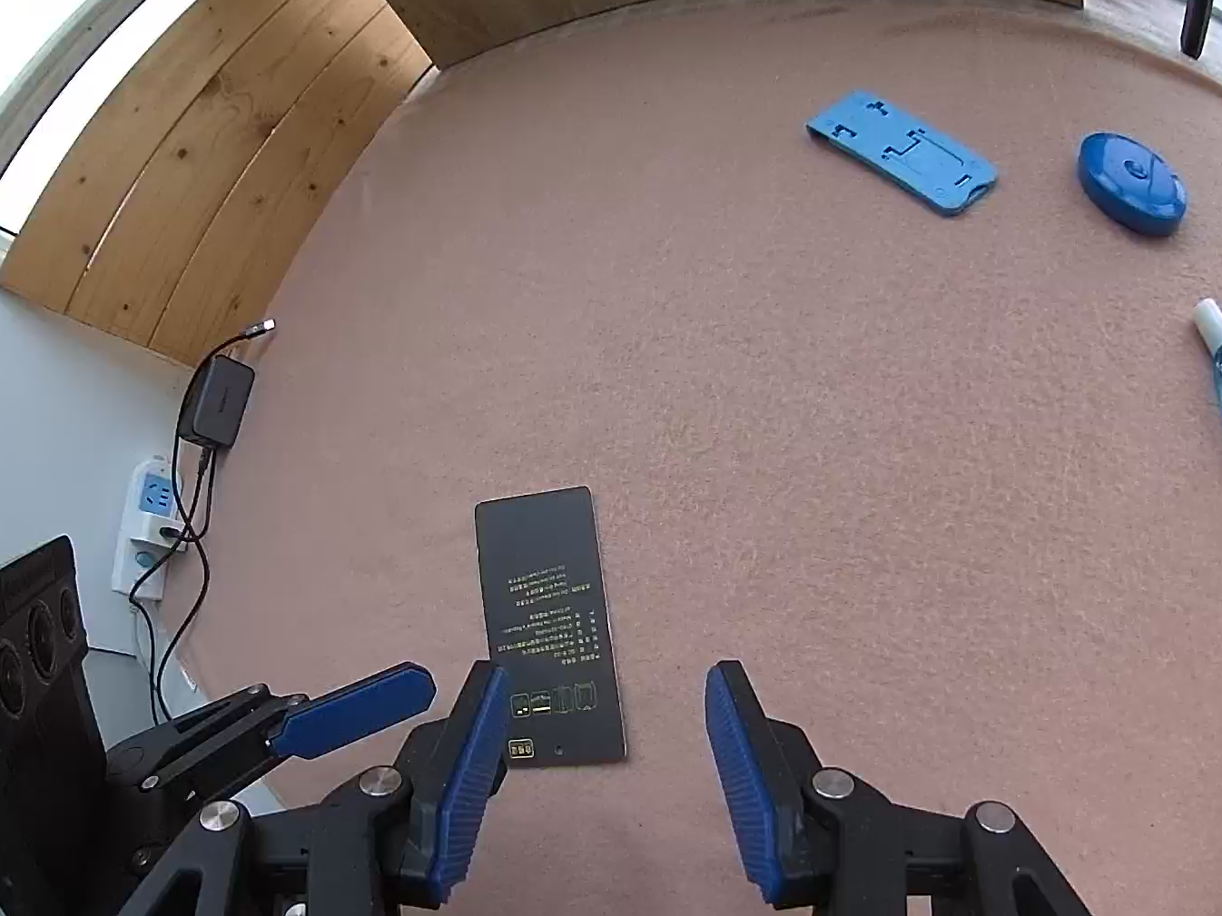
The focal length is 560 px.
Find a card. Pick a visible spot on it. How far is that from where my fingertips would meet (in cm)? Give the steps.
Where the fingertips would meet: pixel (610, 687), depth ≈ 12.9 cm
Card: pixel (548, 628), depth ≈ 18.9 cm
Ahead = object depth - fingertip depth = 18.9 - 12.9 = 6.0 cm
Right of the fingertips ≈ -2.0 cm
Down from the fingertips ≈ -0.4 cm
Straight-line distance = √(ahead² + right² + down²) = √(6.0² + (-2.0)² + (-0.4)²) = 6.3 cm
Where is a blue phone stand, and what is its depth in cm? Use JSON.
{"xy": [902, 165], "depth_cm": 15.7}
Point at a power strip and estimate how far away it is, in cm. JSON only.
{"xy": [149, 528], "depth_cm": 34.0}
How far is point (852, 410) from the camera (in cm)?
15.7
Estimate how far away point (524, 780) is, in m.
0.181
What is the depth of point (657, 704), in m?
0.166
